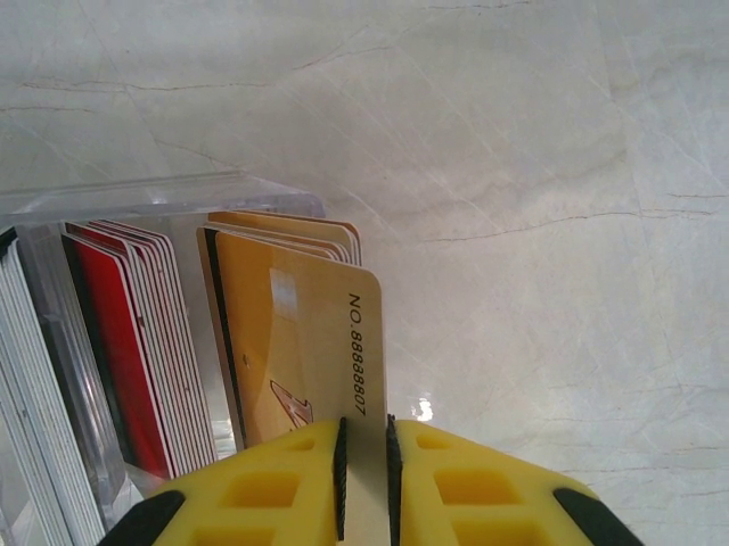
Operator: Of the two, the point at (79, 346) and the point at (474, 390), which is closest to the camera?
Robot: The point at (79, 346).
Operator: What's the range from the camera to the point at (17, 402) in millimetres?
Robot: 104 millimetres.
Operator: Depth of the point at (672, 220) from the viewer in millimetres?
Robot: 171 millimetres.
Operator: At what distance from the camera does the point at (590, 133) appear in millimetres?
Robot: 158 millimetres.
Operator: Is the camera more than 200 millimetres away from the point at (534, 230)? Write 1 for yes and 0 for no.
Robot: 0
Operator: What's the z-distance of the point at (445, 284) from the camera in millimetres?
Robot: 168 millimetres.
